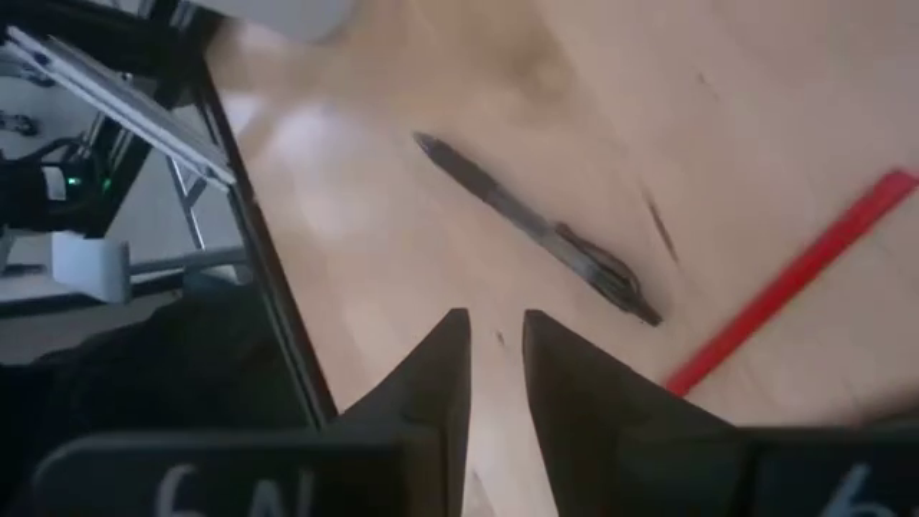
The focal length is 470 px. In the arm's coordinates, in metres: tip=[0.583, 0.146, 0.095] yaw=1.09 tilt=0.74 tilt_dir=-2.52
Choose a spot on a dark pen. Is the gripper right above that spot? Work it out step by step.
Dark pen: at (605, 272)
Spot straight below the gripper: (633, 295)
Error right in the picture ≈ -0.011 m
Error up in the picture ≈ 0.009 m
Picture right, in the arm's axes = (cos(yaw), sin(yaw)) = (cos(1.09), sin(1.09)) = (0.462, 0.887)
Picture up, in the arm's axes = (-sin(yaw), cos(yaw)) = (-0.887, 0.462)
Move = error right × picture right + error up × picture up = -0.011 × (0.462, 0.887) + 0.009 × (-0.887, 0.462) = (-0.013, -0.006) m
Target = tip + move = (0.583, 0.146) + (-0.013, -0.006) = (0.570, 0.140) m
Distance to move = √((-0.013)² + (-0.006)²) = 0.014 m
Lined up (within 0.02 m)? 0.014 < 0.02, so yes
